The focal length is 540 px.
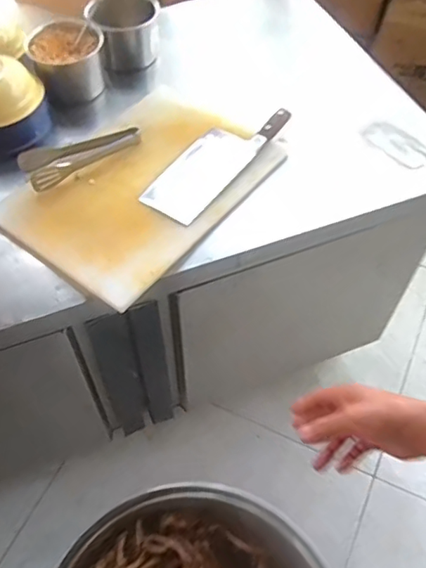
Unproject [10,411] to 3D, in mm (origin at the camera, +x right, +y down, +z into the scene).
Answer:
(-524, 331, 1353)

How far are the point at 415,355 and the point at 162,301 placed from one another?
1094 mm

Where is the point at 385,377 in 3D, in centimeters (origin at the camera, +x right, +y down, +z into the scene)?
(55.3, 30.4, 173.0)

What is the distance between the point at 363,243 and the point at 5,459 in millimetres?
1047

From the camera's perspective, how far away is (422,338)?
177.3 centimetres

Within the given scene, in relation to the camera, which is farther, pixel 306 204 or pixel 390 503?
pixel 390 503

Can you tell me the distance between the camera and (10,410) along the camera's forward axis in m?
1.353

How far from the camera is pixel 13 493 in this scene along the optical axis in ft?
4.508

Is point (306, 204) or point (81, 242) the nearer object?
point (81, 242)

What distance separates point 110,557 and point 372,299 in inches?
38.24

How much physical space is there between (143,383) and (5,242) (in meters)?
0.475

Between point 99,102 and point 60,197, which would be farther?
point 99,102

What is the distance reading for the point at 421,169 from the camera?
1.057 meters

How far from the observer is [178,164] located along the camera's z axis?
0.996m

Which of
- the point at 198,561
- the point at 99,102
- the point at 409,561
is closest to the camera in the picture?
the point at 198,561

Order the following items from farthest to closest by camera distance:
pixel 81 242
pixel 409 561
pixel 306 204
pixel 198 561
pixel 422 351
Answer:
1. pixel 422 351
2. pixel 409 561
3. pixel 306 204
4. pixel 81 242
5. pixel 198 561

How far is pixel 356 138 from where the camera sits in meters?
1.108

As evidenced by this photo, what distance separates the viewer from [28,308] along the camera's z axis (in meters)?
0.852

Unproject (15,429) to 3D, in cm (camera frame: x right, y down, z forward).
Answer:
(-51.7, 37.9, 135.9)

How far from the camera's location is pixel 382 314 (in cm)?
133.1

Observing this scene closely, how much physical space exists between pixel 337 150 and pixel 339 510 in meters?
0.932

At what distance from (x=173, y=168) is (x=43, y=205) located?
0.243 meters

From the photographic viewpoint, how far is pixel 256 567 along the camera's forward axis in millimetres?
485
